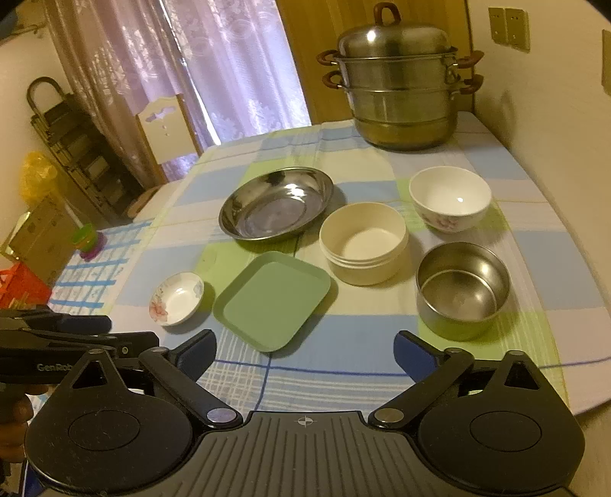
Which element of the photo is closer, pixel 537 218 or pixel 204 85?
pixel 537 218

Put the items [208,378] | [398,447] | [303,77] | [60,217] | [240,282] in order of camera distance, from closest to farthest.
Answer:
[398,447] < [208,378] < [240,282] < [303,77] < [60,217]

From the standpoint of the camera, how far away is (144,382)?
0.244ft

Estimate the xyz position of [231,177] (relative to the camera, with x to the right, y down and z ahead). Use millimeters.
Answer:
(-181, -213, 677)

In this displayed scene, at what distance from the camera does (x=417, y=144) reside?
54.1 cm

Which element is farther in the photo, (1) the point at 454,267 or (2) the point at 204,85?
(2) the point at 204,85

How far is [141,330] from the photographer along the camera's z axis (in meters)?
0.41

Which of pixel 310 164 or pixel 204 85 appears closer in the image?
pixel 310 164

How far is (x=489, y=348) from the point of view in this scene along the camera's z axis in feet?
0.85

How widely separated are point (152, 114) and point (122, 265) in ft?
3.11

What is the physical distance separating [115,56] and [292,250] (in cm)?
205.6

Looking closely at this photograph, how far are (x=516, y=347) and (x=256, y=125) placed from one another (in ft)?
5.85

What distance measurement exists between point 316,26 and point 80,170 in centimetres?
205.8

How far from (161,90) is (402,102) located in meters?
1.73

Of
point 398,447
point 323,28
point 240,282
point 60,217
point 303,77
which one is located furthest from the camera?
point 60,217

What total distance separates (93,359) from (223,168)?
29.25 inches

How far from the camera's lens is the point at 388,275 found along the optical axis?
352 millimetres

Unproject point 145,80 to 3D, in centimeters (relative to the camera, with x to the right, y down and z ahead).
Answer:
(-106.9, -123.7, 142.0)

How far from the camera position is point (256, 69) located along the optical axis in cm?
139.8

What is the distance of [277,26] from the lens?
1.18 meters

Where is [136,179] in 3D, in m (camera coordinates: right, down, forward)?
(-1.471, -0.733, 2.124)

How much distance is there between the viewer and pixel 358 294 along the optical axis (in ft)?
1.18

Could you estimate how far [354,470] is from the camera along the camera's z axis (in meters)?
0.04
